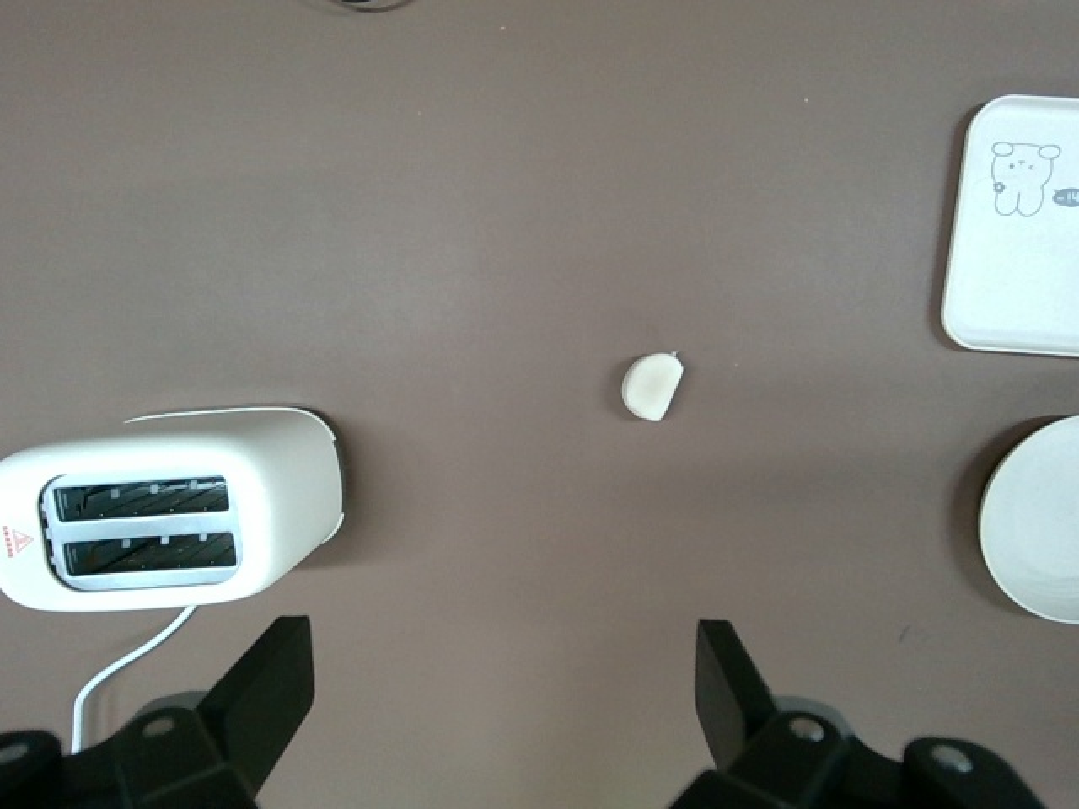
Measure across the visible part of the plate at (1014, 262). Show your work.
Physical size ≈ 22.4 cm
Opposite edges: (1010, 96), (1010, 351)
Apparent size = 351 - 96 = 255 px
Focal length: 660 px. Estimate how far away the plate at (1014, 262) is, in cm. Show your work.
Distance from the camera = focal length * physical size / apparent size = 660 * 22.4 / 255 = 58.0 cm
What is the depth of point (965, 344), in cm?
59.8
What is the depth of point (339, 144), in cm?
58.7
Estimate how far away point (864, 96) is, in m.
0.575
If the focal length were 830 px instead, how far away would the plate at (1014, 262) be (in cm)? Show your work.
Distance from the camera = focal length * physical size / apparent size = 830 * 22.4 / 255 = 72.9 cm
